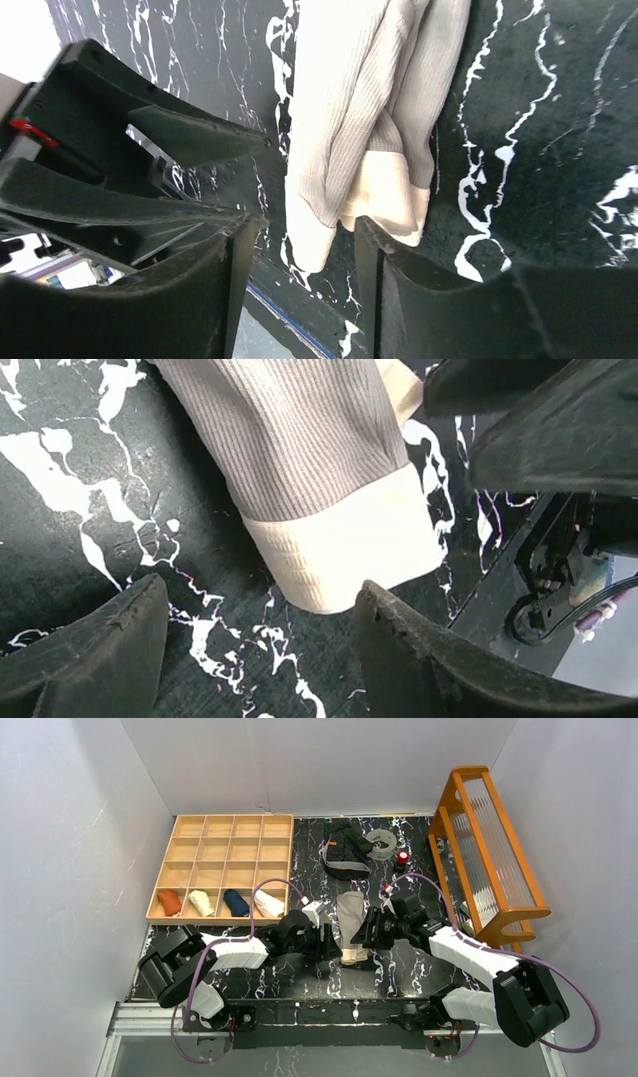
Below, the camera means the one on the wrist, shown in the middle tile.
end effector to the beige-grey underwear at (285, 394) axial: 3.6 centimetres
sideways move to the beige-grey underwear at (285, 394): 0.7 centimetres to the right
